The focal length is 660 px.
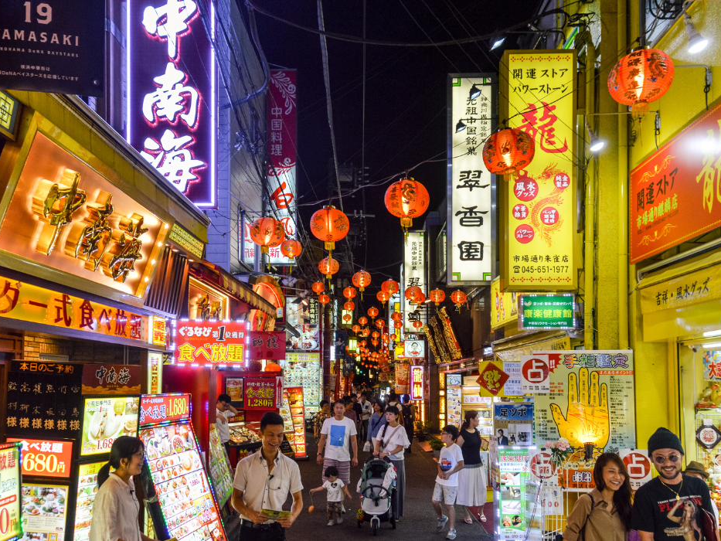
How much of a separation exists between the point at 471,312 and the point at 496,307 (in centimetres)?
945

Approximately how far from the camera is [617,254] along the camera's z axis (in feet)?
37.3

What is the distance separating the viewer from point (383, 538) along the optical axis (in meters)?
10.8

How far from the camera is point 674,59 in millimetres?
9341

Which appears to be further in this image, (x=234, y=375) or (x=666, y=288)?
(x=234, y=375)

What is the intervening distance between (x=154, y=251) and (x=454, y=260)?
6.32 m

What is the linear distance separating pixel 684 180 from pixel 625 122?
289 cm

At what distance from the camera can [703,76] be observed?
8528 millimetres

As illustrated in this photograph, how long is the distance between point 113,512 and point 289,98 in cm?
2337

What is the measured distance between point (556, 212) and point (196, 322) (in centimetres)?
616

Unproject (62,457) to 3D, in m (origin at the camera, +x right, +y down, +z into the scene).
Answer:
(-2.82, 1.77, 6.19)

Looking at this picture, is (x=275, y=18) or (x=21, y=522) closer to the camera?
(x=21, y=522)

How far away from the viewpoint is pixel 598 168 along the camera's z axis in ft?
37.2

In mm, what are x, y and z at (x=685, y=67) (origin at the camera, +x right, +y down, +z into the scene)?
(4205, -2624, 8680)

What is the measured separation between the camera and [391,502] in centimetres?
1143

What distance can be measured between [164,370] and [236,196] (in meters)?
9.78

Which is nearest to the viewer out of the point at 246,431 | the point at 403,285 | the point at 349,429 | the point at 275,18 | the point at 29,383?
the point at 29,383

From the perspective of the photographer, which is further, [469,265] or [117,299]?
[469,265]

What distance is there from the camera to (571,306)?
11.6m

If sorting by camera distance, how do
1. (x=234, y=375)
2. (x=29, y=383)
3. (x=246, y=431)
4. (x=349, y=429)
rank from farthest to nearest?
(x=234, y=375) > (x=246, y=431) > (x=349, y=429) > (x=29, y=383)

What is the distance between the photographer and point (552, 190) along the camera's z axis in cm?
1103

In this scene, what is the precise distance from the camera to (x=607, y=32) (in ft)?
37.0

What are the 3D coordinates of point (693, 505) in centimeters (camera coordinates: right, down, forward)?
(279, 197, 563)
